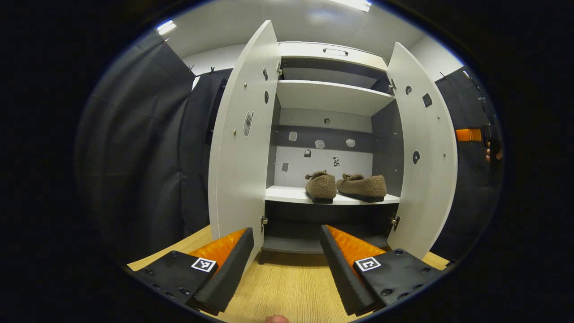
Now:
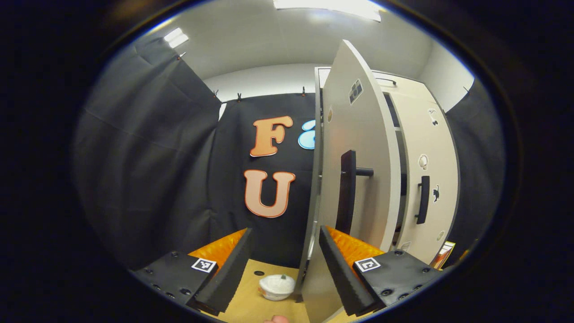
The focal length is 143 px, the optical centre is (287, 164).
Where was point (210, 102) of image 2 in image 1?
[185, 76]
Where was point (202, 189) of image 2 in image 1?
[173, 153]
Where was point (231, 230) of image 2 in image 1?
[200, 193]
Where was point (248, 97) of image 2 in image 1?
[220, 69]
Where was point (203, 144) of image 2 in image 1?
[176, 112]
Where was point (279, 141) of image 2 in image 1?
hidden
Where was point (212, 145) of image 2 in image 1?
[184, 113]
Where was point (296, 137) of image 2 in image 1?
hidden
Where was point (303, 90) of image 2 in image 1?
hidden
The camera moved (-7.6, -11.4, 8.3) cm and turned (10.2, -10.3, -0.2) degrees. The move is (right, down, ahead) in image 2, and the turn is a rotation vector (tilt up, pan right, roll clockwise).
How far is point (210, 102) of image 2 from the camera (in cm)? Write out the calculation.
Same point in image 1: (185, 76)
Lens distortion: too large to triangulate
Depth by eye ~ 87.0 cm
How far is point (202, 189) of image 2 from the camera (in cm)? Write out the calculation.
Same point in image 1: (173, 153)
Lens distortion: too large to triangulate
Depth by eye ~ 72.3 cm
